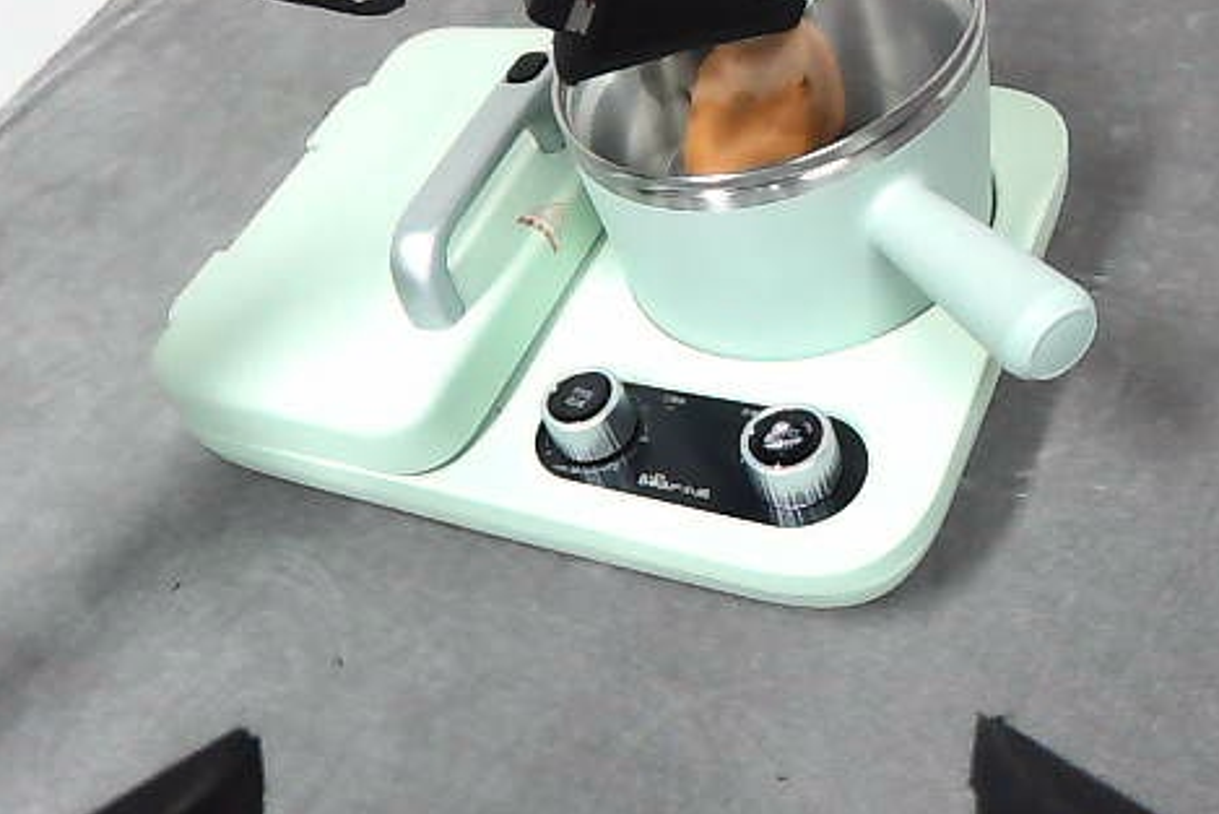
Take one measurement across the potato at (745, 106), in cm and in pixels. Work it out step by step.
Actual size ≈ 6.5 cm
Edges: (684, 127), (844, 73)
Size in the image = √((844 − 684)² + (127 − 73)²) = 169 px
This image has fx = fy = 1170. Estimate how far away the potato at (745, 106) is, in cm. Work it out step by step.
Distance = focal length × actual size ÷ size in the image = 1170 × 6.5 ÷ 169 = 45.0 cm
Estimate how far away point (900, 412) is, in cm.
42.3
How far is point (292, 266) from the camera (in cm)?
53.3
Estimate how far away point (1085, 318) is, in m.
0.350
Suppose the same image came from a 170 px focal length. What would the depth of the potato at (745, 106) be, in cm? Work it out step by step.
Distance = focal length × actual size ÷ size in the image = 170 × 6.5 ÷ 169 = 6.5 cm
